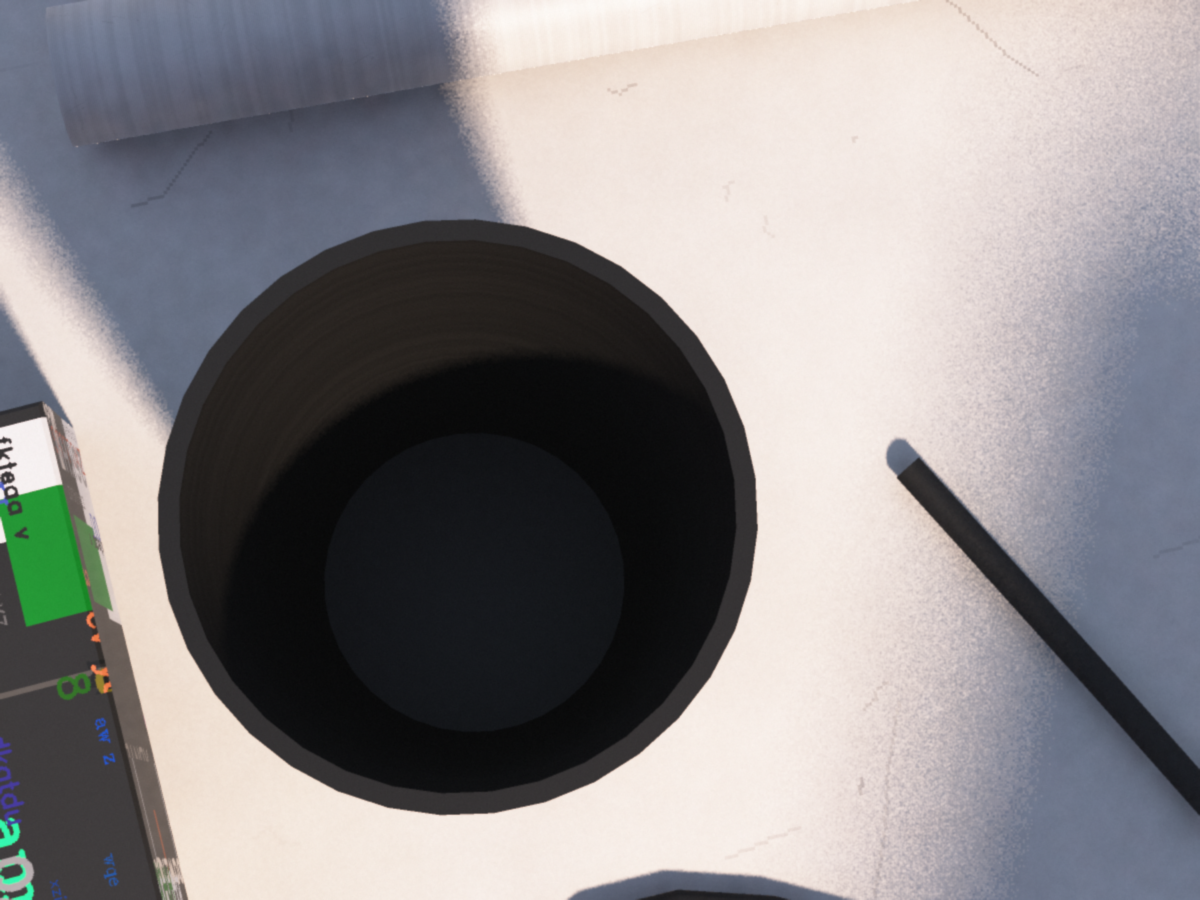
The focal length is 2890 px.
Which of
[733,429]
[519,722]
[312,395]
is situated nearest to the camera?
[733,429]

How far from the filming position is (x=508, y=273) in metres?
0.418

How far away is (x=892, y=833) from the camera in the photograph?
0.503 metres

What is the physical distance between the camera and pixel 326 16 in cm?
49.5

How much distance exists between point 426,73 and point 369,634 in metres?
0.098

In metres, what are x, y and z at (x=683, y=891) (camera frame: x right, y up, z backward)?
(0.014, -0.076, -0.497)

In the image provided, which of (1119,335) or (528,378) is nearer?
(528,378)

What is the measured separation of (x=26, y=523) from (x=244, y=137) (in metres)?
0.087

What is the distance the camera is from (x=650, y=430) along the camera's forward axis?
0.445 metres

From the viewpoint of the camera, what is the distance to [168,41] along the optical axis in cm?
49.4

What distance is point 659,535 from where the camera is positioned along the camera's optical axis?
46.6cm

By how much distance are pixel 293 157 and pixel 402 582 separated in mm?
80

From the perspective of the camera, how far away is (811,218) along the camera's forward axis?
51.8 centimetres

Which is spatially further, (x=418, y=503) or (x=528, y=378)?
(x=418, y=503)

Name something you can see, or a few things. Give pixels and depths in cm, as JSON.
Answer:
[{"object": "cup", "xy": [457, 517], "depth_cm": 50.5}]

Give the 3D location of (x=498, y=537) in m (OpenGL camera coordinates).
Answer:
(-0.018, -0.015, -0.505)

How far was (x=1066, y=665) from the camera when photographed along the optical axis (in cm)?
50.5
